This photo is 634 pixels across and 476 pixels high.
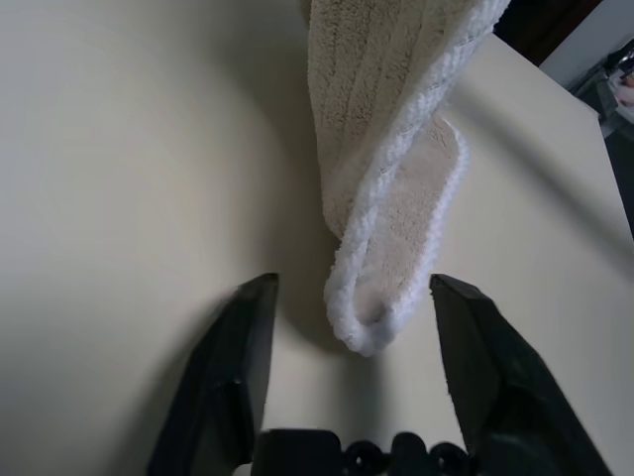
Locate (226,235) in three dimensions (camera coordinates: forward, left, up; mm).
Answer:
(156, 36, 3)

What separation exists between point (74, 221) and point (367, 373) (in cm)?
11.8

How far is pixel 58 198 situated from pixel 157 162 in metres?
0.041

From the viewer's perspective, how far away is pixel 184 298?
0.443ft

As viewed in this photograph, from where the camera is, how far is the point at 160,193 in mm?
151

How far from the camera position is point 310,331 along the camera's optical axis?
0.493 ft

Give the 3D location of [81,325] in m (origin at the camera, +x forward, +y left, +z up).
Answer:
(0.115, 0.069, -0.025)

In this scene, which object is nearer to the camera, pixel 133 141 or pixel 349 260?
pixel 349 260

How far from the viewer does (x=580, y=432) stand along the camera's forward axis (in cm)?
6.4

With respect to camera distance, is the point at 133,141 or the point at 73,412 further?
the point at 133,141

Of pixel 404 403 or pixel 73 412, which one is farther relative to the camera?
pixel 404 403

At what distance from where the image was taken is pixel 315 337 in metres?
0.150

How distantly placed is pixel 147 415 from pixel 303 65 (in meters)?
0.226

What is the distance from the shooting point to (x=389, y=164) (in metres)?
0.109

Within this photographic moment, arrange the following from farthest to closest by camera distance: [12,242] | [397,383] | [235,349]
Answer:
[397,383] > [12,242] > [235,349]

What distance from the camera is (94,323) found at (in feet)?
0.384

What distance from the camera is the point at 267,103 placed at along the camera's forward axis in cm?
21.7

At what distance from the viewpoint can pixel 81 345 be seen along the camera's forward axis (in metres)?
0.112

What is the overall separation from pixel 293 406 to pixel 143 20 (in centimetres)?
21.4

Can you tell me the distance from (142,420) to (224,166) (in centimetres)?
10.8

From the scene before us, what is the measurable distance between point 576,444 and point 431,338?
120mm

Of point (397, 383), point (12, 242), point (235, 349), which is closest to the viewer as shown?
point (235, 349)

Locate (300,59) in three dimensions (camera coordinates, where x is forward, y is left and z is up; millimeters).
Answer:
(262, 11, 123)
